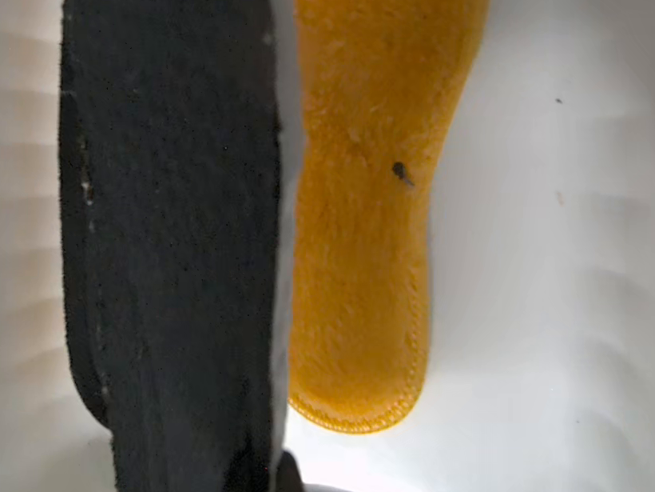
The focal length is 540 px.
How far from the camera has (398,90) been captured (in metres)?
0.177

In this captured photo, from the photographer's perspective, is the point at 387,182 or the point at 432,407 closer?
the point at 387,182

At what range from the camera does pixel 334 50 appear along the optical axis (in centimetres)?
18.2

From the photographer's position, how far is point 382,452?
0.711 feet

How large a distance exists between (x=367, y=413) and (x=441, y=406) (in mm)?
26

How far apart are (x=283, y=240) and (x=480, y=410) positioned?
0.140 m

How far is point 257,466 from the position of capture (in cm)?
9.0

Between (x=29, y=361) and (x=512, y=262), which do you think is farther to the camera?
(x=29, y=361)

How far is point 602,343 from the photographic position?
186 millimetres

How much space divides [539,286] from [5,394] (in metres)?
0.215

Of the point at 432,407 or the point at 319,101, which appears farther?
the point at 432,407

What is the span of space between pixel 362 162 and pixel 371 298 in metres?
0.045

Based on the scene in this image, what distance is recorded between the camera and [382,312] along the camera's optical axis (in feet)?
0.643

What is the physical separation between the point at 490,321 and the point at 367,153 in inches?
2.73

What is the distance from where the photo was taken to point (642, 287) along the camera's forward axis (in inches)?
6.63

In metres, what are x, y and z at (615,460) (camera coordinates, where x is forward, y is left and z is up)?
(0.188, -0.088, -0.061)

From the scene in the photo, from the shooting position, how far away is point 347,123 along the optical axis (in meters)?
0.183

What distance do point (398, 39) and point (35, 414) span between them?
21.5 centimetres

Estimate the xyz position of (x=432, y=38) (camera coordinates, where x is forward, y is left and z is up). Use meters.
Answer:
(0.174, -0.033, 0.064)

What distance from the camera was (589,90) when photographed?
176mm

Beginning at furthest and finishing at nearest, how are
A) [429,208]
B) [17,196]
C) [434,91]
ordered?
[17,196]
[429,208]
[434,91]

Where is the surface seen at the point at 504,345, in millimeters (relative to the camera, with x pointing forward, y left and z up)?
(198, -59, -30)

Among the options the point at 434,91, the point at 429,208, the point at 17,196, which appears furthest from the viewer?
the point at 17,196
